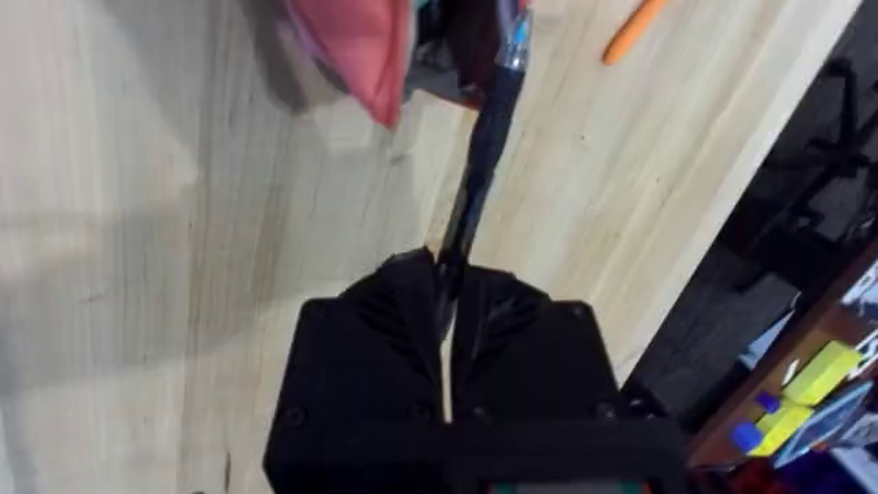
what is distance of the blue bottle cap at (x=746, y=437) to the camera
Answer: 119.8cm
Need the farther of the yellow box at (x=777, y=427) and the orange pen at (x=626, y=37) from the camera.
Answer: the yellow box
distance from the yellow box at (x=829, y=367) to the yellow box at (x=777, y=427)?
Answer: 18.9cm
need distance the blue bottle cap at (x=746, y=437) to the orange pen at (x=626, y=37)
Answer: 123.6cm
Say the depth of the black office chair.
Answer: 120.7cm
